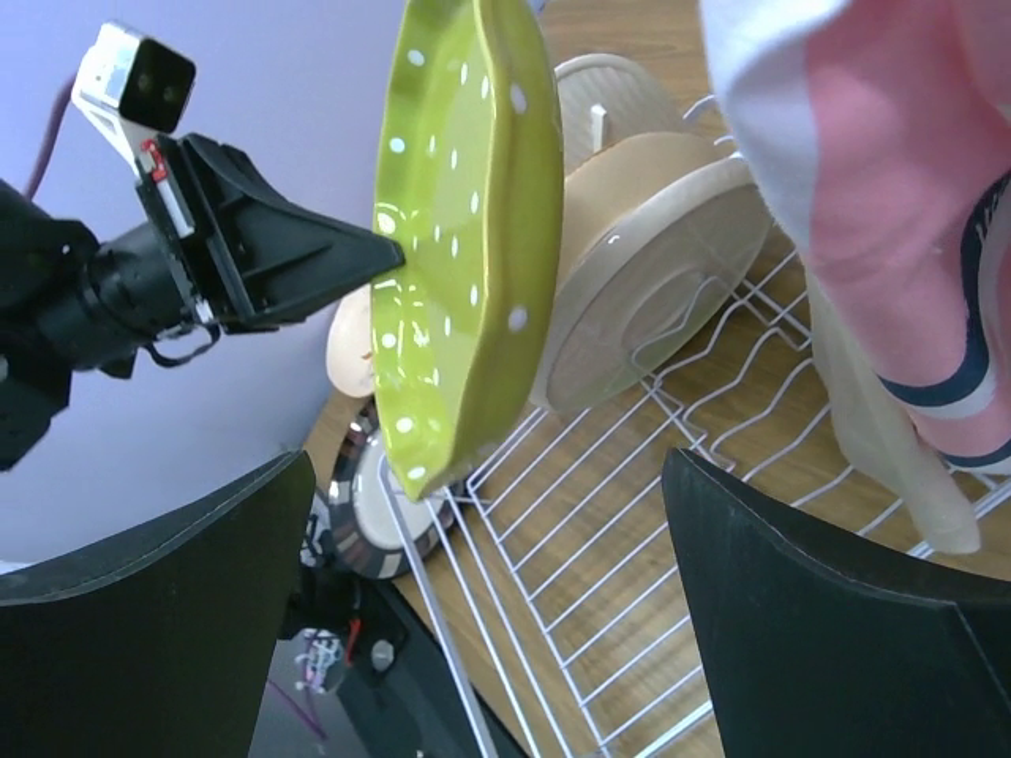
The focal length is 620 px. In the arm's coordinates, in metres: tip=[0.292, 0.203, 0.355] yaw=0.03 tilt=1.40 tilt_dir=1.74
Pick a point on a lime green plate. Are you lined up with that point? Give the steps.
Lime green plate: pixel (482, 229)
Going straight down, the gripper lands at: (840, 604)
Gap right in the picture ≈ 0.017 m (measured in the arm's xy plane; from this camera angle, the point appears left of the landing spot)
Gap up in the picture ≈ 0.051 m
Picture right, in the arm's axes = (cos(yaw), sin(yaw)) = (cos(0.03), sin(0.03)) = (1.000, 0.030)
Picture up, in the arm's axes = (-sin(yaw), cos(yaw)) = (-0.030, 1.000)
Move = gap right * picture right + gap up * picture up = 0.017 * (1.000, 0.030) + 0.051 * (-0.030, 1.000) = (0.015, 0.052) m
Target = tip + move = (0.292, 0.203) + (0.015, 0.052) = (0.307, 0.255) m
Distance to move = sqrt(0.015^2 + 0.052^2) = 0.054 m
Lined up (within 0.02 m)? 0.054 >= 0.02, so no
